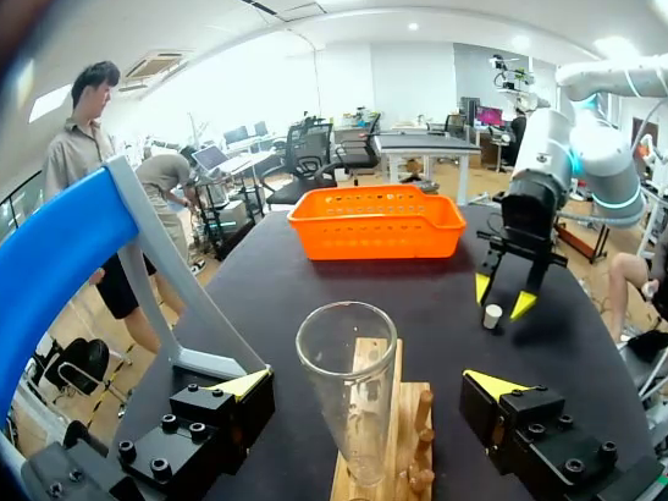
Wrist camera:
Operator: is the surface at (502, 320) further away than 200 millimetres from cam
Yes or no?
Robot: yes
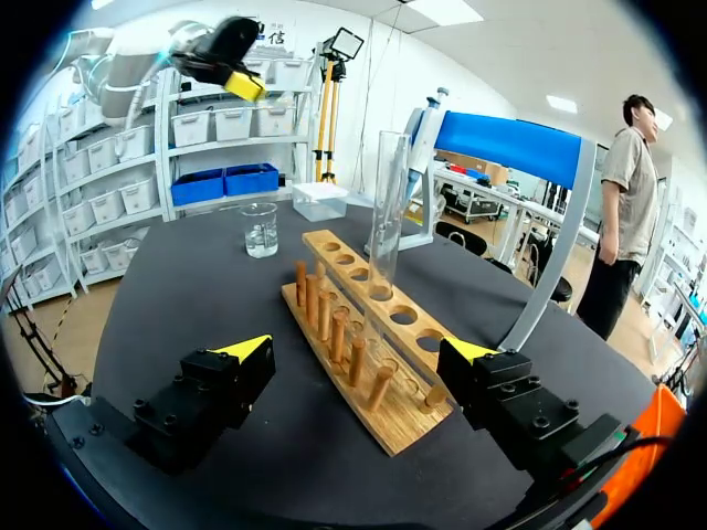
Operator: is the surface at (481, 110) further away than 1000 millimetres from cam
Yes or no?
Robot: yes
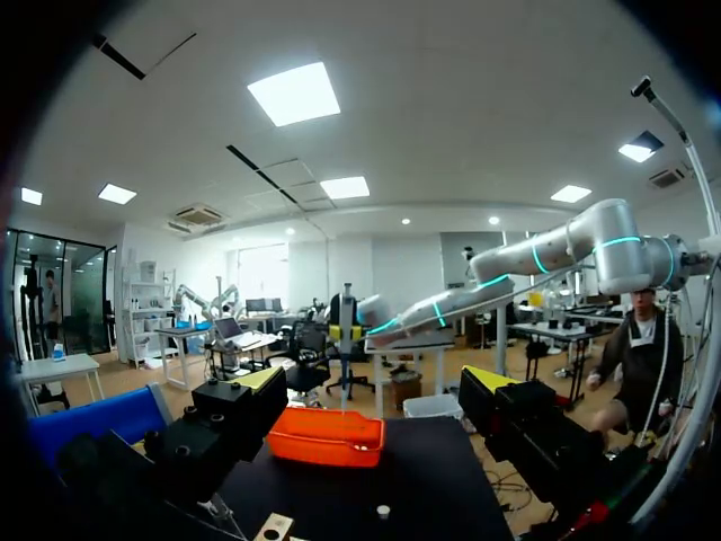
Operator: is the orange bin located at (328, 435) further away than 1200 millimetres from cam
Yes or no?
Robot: no
